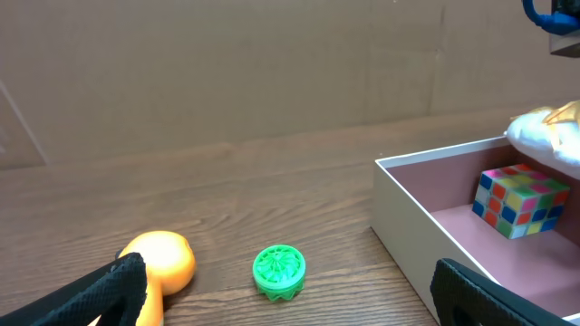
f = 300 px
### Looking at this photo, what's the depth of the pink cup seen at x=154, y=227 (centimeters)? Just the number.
not found

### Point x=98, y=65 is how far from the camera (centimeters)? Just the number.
49.5

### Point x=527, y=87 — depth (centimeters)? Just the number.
64.3

